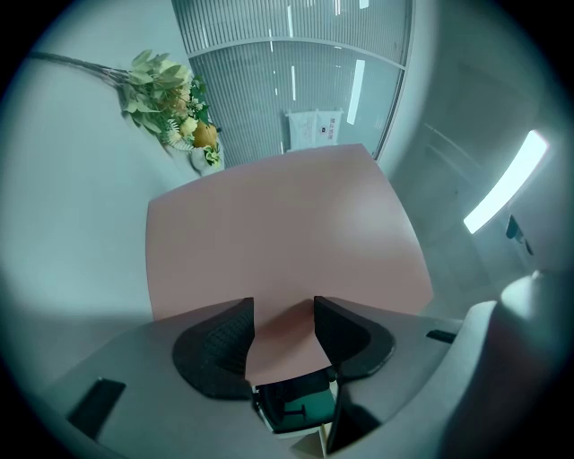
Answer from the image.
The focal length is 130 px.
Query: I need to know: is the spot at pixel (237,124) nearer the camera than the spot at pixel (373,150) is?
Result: yep
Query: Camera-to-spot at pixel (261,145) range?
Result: around 39.3 inches
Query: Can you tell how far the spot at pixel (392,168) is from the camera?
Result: around 62.1 inches
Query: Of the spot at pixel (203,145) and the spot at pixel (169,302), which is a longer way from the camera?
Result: the spot at pixel (203,145)
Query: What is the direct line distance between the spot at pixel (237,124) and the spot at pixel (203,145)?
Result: around 29.1 inches
